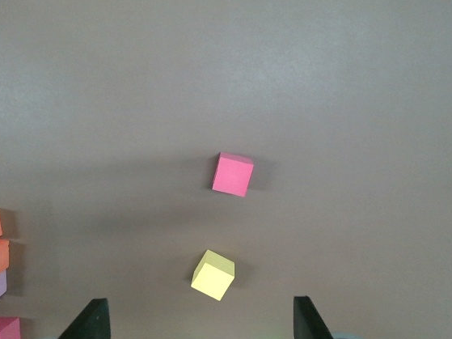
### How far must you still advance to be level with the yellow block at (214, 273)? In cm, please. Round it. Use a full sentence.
Projected onto the approach axis, the distance from the fingertips to the yellow block at (214, 273) comes to 41 cm.

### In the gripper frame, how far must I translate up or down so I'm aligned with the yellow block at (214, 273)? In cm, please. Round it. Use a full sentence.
In gripper coordinates, the vertical correction needed to align with the yellow block at (214, 273) is 15 cm down.

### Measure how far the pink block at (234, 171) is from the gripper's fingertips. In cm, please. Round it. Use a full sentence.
Measured from the fingertips, the pink block at (234, 171) is 39 cm away.

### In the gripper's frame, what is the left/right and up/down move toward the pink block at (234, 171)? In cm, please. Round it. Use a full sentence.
The alignment correction needed for the pink block at (234, 171) in the gripper frame is 3 cm right and 5 cm up.

